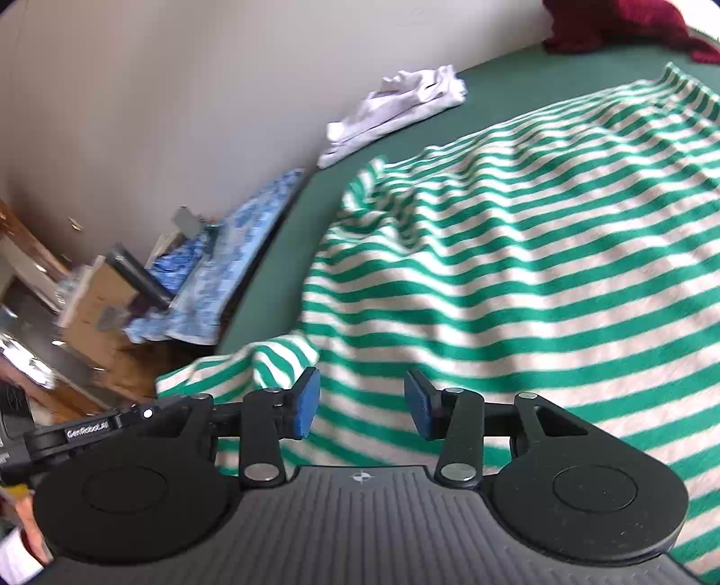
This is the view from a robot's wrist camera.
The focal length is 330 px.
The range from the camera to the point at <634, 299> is 13.6 cm.
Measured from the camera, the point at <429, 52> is 48.4 cm away.
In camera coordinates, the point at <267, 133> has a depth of 68.3 cm.
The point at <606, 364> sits 12.8 cm from the camera.
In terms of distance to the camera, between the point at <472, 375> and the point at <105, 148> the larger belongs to the point at <105, 148>.
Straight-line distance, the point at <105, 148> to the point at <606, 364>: 125.9 cm.
